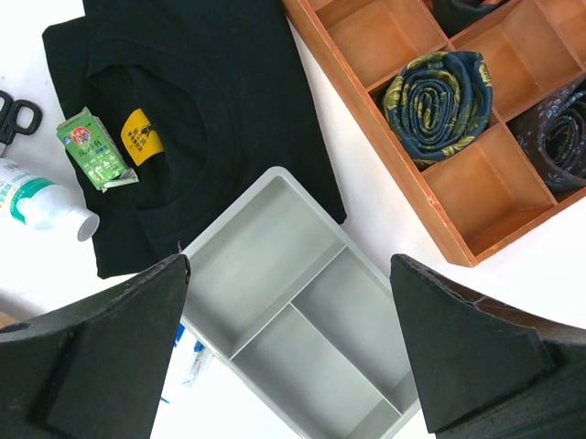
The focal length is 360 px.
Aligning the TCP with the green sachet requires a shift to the left.
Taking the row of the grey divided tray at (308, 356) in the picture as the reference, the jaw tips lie above it.
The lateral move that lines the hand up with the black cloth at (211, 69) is 7.1 cm left.
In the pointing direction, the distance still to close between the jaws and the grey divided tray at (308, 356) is 3.0 cm.
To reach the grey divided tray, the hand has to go right.
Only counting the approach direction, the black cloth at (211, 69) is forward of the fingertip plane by 22.7 cm.
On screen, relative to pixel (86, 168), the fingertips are lower.
